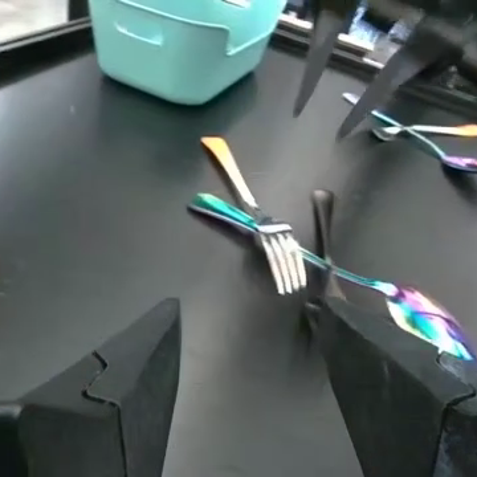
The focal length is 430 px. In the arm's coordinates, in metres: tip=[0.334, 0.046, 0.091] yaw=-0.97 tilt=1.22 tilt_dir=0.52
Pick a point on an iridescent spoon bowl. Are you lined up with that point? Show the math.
Iridescent spoon bowl: at (422, 317)
Going straight down, the gripper lands at: (189, 467)
Gap right in the picture ≈ 0.123 m
Gap up in the picture ≈ 0.080 m
Picture right, in the arm's axes = (cos(yaw), sin(yaw)) = (cos(-0.97), sin(-0.97)) = (0.565, -0.825)
Picture up, in the arm's axes = (-sin(yaw), cos(yaw)) = (0.825, 0.565)
Move = gap right · picture right + gap up · picture up = 0.123 · (0.565, -0.825) + 0.080 · (0.825, 0.565) = (0.135, -0.056) m
Goal = tip + move = (0.334, 0.046) + (0.135, -0.056) = (0.469, -0.010) m
Length of the move = √(0.135² + (-0.056)²) = 0.146 m
Lined up (within 0.02 m)? 0.146 ≥ 0.02, so no
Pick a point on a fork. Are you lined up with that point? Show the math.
Fork: at (277, 240)
Going straight down, the gripper lands at: (189, 467)
Gap right in the picture ≈ 0.051 m
Gap up in the picture ≈ 0.143 m
Picture right, in the arm's axes = (cos(yaw), sin(yaw)) = (cos(-0.97), sin(-0.97)) = (0.565, -0.825)
Picture up, in the arm's axes = (-sin(yaw), cos(yaw)) = (0.825, 0.565)
Move = gap right · picture right + gap up · picture up = 0.051 · (0.565, -0.825) + 0.143 · (0.825, 0.565) = (0.147, 0.039) m
Goal = tip + move = (0.334, 0.046) + (0.147, 0.039) = (0.481, 0.085) m
Length of the move = √(0.147² + 0.039²) = 0.152 m
Lined up (within 0.02 m)? 0.152 ≥ 0.02, so no
